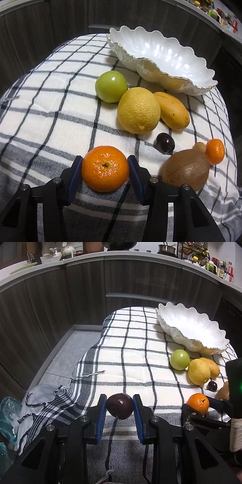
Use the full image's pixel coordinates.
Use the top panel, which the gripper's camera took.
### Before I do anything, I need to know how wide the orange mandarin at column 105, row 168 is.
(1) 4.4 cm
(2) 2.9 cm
1

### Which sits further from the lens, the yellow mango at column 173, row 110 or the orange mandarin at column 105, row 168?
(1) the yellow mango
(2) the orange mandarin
1

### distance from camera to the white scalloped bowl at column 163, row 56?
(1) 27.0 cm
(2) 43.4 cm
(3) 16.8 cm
1

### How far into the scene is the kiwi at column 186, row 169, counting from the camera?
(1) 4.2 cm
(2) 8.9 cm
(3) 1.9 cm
2

